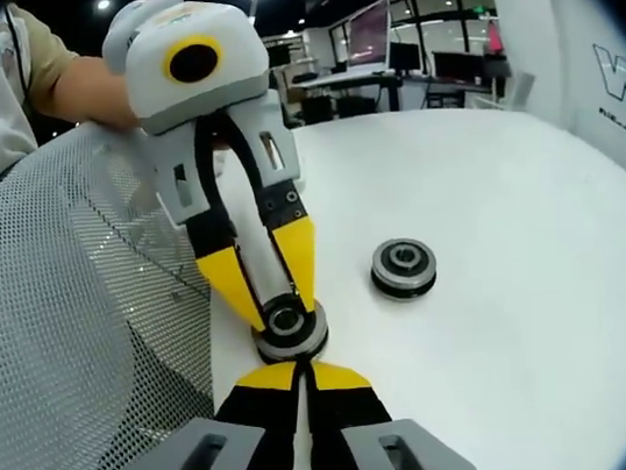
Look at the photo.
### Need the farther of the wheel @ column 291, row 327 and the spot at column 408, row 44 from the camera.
spot at column 408, row 44

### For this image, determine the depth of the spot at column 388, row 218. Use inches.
8.4

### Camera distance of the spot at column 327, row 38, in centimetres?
332.9

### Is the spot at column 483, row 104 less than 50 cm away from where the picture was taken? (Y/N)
N

